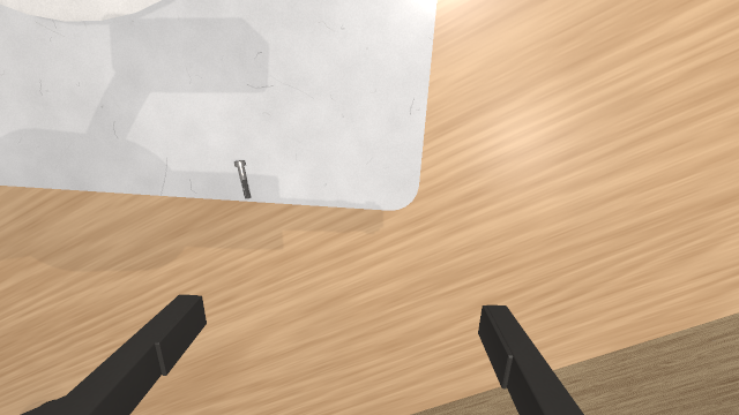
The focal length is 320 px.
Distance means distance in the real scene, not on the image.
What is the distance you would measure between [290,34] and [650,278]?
0.251 meters

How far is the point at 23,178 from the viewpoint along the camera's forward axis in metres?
0.198

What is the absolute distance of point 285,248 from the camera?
0.201 m

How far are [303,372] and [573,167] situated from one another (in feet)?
0.724

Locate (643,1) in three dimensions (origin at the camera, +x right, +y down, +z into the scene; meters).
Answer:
(0.131, -0.099, 0.152)

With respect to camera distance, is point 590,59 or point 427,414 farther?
point 427,414

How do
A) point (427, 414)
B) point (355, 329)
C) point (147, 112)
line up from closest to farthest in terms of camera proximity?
1. point (147, 112)
2. point (355, 329)
3. point (427, 414)

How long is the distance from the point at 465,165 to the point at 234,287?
0.547 ft

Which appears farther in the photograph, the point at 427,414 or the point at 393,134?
the point at 427,414

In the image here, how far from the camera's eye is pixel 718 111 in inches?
6.43

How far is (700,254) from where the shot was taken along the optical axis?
186 mm

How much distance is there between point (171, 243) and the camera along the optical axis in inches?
8.07

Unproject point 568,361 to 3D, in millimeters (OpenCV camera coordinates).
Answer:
(133, 103, 212)

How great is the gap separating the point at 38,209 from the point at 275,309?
0.164 meters

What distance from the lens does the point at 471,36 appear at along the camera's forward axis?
0.160 meters

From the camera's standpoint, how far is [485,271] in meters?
0.197

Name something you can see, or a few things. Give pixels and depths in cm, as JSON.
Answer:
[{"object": "bolt", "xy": [243, 178], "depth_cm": 18.4}]

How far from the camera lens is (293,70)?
170 mm
